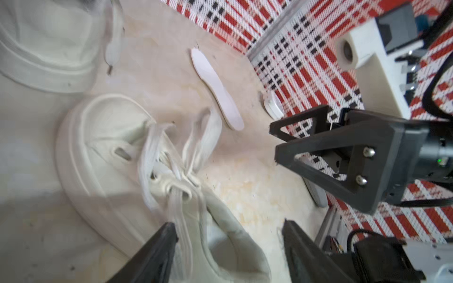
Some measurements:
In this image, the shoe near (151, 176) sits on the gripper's left.
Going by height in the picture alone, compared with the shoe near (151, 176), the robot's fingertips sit lower.
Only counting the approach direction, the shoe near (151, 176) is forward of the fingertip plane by 4.7 centimeters.
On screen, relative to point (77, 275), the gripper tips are higher.
